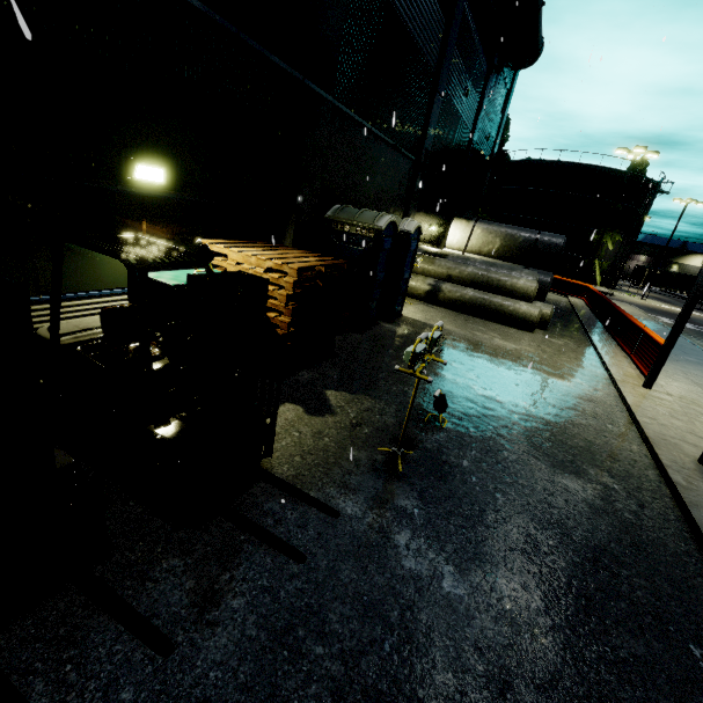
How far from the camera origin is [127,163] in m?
5.19

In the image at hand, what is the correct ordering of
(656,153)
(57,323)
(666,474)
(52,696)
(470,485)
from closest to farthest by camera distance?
(52,696), (57,323), (470,485), (666,474), (656,153)

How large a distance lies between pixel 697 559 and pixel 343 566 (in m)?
4.17

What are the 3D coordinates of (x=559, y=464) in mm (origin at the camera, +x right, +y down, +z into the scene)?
(3152, 1717, 5512)

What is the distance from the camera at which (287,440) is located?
485 cm

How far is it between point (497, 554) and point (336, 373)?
13.6ft

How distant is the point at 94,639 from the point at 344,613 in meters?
1.71

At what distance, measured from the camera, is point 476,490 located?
4599mm

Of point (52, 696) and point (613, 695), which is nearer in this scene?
point (52, 696)

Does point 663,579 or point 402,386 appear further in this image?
point 402,386

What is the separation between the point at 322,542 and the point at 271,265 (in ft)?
13.7

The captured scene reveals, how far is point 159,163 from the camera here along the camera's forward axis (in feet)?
18.1

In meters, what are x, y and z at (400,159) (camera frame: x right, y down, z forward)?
(1.77, -6.90, 13.38)

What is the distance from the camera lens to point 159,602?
274 centimetres

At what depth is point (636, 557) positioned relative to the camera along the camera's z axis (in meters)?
4.02

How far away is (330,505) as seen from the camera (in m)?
3.93

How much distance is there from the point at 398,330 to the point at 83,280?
7.39 meters

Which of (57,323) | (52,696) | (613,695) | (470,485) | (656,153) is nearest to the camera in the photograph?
(52,696)

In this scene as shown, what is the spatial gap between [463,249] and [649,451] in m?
14.4

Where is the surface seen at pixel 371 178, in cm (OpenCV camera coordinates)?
(65, -550, 1188)

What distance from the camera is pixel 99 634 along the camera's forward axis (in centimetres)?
249

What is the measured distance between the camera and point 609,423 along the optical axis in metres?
7.29

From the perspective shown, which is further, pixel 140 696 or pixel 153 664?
pixel 153 664
